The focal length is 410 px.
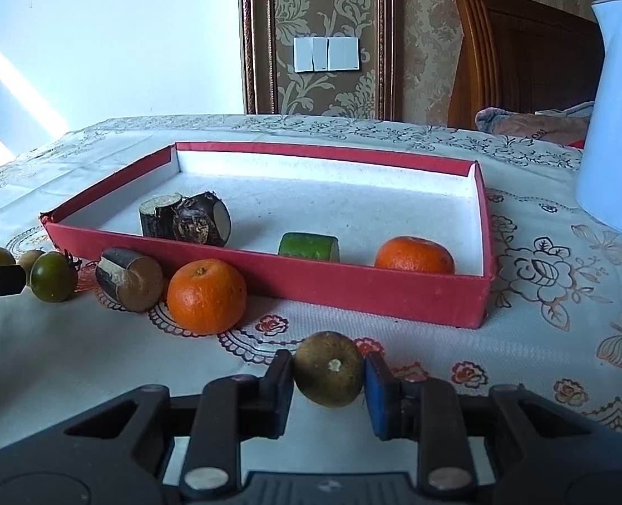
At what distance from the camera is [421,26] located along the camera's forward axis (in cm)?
106.6

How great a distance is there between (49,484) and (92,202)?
13.16 inches

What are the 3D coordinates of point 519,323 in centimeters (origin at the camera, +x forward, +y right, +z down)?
(21.0, 11.7, 4.0)

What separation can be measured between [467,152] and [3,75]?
106.0cm

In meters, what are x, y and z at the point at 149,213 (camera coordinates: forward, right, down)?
(0.281, -0.116, -0.028)

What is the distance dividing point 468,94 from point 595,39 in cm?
80.6

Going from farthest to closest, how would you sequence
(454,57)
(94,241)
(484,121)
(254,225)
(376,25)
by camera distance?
(454,57) → (484,121) → (376,25) → (254,225) → (94,241)

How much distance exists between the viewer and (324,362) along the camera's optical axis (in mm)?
131

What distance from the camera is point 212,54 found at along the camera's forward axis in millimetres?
912

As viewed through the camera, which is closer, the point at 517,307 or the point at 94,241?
the point at 517,307

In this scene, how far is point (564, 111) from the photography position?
3.922 ft

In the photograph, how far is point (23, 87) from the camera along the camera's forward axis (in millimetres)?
795

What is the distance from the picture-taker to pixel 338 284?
215mm

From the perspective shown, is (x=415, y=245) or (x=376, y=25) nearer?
(x=415, y=245)

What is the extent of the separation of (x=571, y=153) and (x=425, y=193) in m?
0.332

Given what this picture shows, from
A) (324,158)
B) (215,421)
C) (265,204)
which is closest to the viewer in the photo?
(215,421)

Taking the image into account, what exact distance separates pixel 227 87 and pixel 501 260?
34.45 inches

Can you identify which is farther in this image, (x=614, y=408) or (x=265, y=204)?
(x=265, y=204)

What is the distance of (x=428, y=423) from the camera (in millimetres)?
73

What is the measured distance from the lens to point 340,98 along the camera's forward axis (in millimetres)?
1037

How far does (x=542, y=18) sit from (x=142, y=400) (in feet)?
5.178

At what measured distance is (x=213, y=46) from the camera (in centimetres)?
90.1

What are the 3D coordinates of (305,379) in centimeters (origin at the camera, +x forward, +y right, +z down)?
(13.1, -0.2, 4.2)
